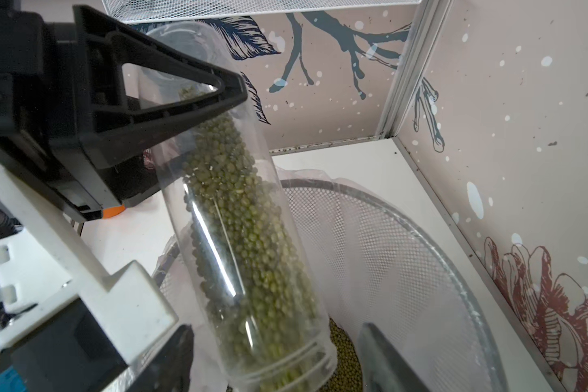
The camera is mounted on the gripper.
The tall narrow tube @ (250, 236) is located 1.7 inches from the end effector's fingertips.
